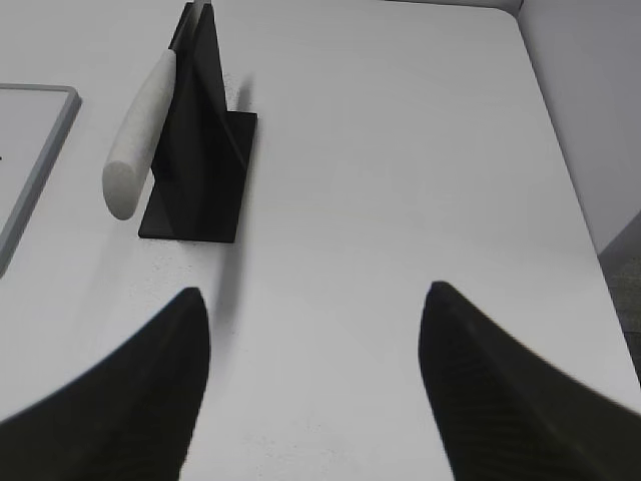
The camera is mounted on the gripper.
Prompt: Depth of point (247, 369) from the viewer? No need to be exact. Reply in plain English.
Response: The z-distance from the camera to point (247, 369) is 35cm.

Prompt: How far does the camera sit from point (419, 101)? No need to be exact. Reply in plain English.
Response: The distance between the lens and point (419, 101) is 53cm.

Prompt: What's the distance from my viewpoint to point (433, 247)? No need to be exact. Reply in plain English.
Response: In camera coordinates, point (433, 247) has a depth of 42cm.

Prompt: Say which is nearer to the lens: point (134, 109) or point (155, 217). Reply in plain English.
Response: Of point (134, 109) and point (155, 217), the shallower in depth is point (134, 109).

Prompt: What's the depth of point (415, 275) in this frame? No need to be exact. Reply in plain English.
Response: Point (415, 275) lies at roughly 40cm from the camera.

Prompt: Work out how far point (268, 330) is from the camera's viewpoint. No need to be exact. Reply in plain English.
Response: The picture puts point (268, 330) at a depth of 37cm.

